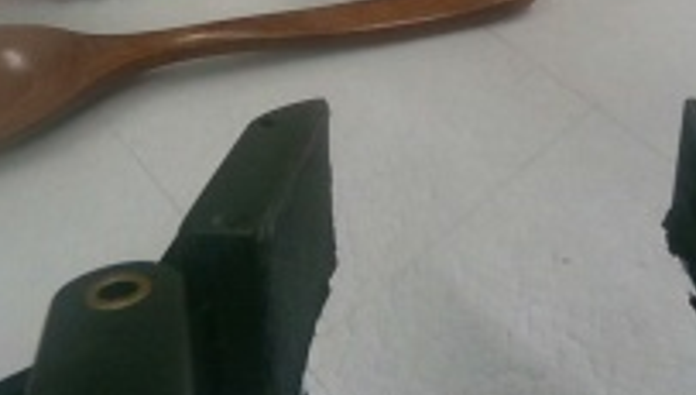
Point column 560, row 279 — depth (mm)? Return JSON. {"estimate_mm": 156}
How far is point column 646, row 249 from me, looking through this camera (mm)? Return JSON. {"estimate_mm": 157}
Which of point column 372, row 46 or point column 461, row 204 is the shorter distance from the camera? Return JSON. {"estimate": "point column 461, row 204"}
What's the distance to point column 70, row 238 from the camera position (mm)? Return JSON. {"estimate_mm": 180}
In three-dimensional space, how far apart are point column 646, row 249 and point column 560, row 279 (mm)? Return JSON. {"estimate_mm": 20}
